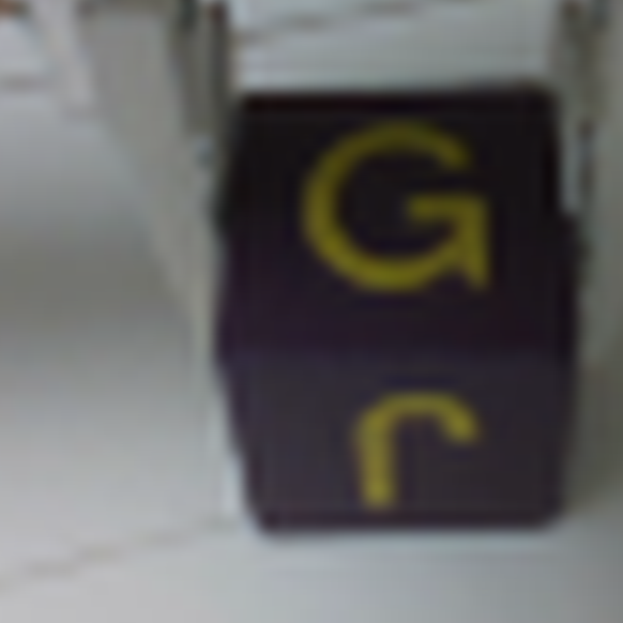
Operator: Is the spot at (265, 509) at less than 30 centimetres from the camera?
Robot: yes
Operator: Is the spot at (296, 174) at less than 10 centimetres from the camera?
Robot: no
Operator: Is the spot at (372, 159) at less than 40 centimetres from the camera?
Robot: yes
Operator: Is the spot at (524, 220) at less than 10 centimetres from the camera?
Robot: no
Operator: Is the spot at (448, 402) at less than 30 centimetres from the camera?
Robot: yes
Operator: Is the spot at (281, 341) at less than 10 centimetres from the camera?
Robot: no
